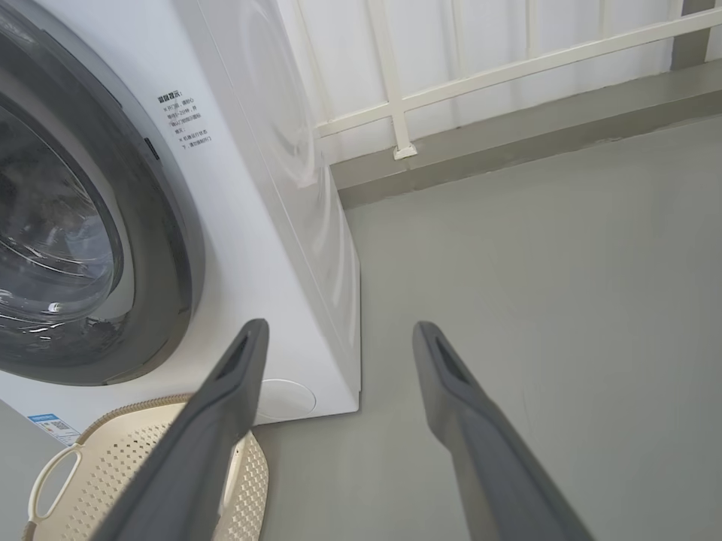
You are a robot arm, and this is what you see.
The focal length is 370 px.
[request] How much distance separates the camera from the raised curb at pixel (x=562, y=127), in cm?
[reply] Approx. 100.4 cm
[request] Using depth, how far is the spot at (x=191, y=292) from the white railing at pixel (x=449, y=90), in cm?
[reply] Approx. 96.7 cm
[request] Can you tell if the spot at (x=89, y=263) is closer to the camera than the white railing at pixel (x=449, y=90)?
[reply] Yes
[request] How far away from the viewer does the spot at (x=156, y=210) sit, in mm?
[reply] Approx. 302 mm
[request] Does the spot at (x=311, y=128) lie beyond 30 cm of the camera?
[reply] Yes
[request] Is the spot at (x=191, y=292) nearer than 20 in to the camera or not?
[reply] Yes
